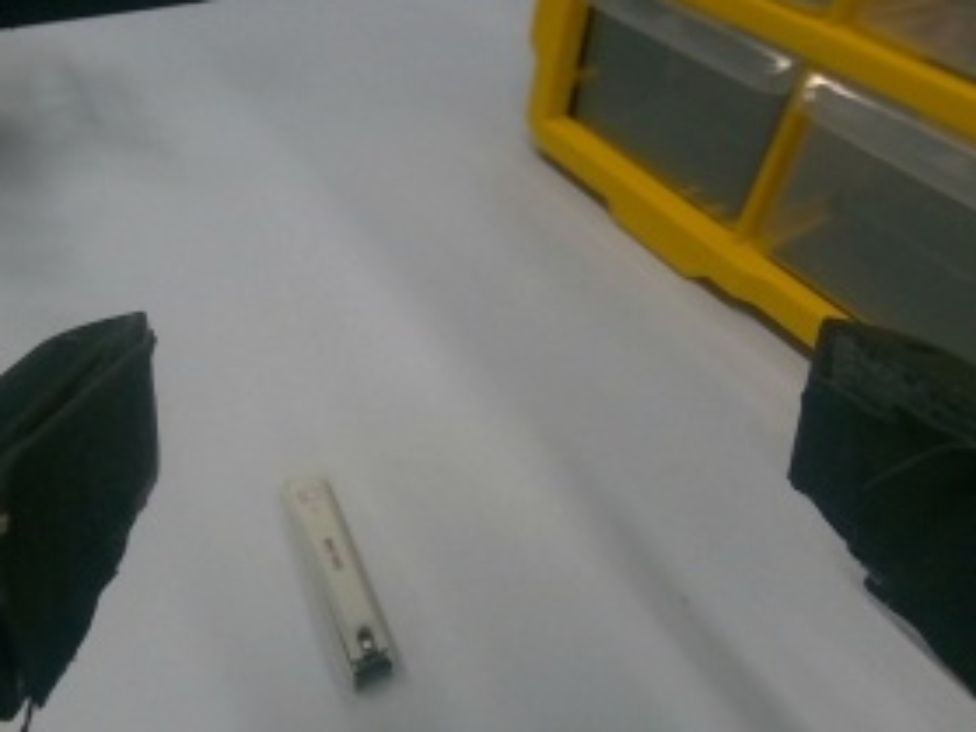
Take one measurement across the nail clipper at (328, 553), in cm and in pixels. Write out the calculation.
Physical size ~ 6.4 cm
Endpoints: (299, 480), (379, 679)
Apparent size = sqrt((379 - 299)**2 + (679 - 480)**2) = 214 px
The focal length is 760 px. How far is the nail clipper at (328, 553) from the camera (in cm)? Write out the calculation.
Depth = focal length * physical size / apparent size = 760 * 6.4 / 214 = 22.7 cm
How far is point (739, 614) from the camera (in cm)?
23.1
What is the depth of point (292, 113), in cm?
43.9
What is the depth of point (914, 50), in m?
0.25
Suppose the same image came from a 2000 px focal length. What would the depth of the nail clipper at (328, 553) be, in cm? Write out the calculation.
Depth = focal length * physical size / apparent size = 2000 * 6.4 / 214 = 59.8 cm
